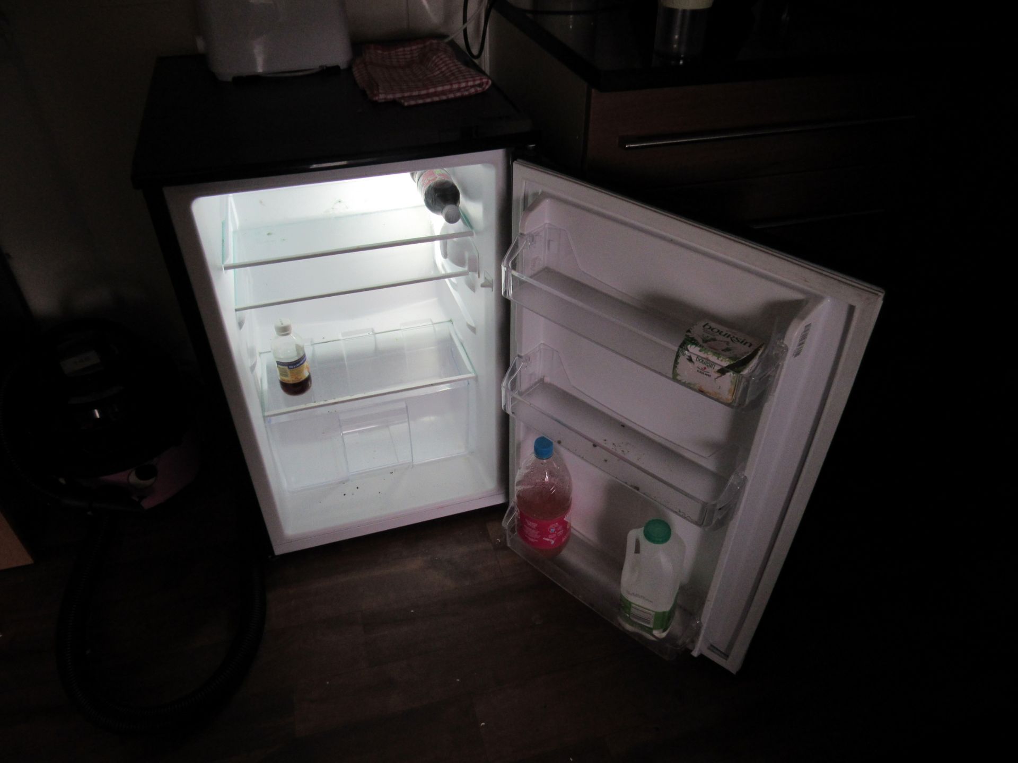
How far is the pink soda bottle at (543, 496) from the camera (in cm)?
154.7
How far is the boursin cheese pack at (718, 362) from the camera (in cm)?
98.5
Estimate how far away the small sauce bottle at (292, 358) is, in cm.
149.4
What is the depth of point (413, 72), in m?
1.412
